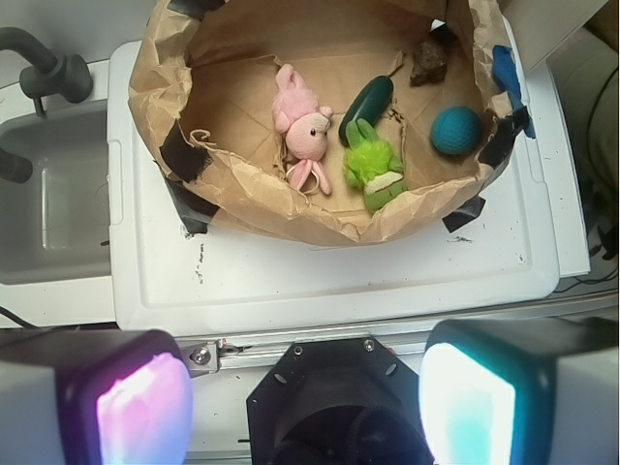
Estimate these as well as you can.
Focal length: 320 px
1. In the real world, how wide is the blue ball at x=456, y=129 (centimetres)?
about 4.0cm
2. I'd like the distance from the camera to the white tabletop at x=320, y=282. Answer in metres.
about 0.287m
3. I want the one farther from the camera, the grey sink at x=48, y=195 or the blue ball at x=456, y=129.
the grey sink
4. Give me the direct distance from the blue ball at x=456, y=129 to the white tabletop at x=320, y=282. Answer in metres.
about 0.173m
